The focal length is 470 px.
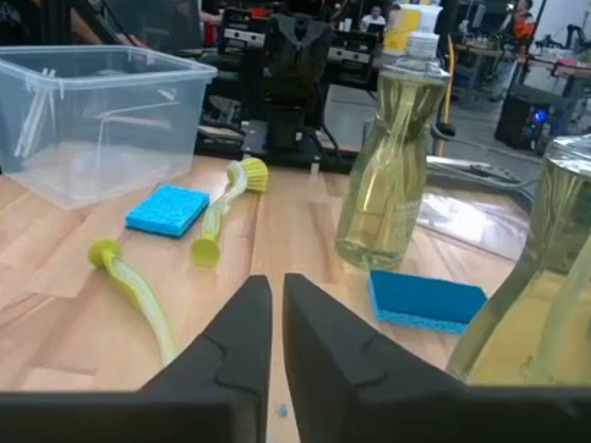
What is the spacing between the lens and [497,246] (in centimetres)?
59.4

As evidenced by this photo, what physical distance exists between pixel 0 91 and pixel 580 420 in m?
0.57

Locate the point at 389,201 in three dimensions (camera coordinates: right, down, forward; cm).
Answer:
(8.8, -2.0, 46.7)

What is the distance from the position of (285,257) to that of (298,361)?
0.39 m

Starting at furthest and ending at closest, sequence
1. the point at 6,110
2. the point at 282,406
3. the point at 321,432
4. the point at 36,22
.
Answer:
the point at 36,22 > the point at 6,110 > the point at 282,406 > the point at 321,432

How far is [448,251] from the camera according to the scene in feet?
1.83

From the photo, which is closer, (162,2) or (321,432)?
(321,432)

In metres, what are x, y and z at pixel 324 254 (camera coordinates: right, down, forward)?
(0.029, 0.035, 0.506)

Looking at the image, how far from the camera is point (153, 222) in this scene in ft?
1.57

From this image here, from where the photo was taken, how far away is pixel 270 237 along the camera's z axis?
52.0cm

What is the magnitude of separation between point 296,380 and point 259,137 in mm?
706

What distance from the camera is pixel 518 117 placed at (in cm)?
507.0

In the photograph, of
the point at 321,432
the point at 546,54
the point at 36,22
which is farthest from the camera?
the point at 546,54

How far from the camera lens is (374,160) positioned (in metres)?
0.46

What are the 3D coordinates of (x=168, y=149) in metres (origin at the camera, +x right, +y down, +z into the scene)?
(-0.165, -0.093, 0.589)

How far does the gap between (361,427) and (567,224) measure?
19.2 centimetres

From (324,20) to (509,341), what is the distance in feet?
1.43

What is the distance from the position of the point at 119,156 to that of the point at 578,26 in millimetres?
5915

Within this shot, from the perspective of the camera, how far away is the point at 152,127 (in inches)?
21.45

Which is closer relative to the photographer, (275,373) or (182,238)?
(275,373)

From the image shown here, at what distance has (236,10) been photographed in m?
0.55

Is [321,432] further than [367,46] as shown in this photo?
No

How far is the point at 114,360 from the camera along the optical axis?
311mm
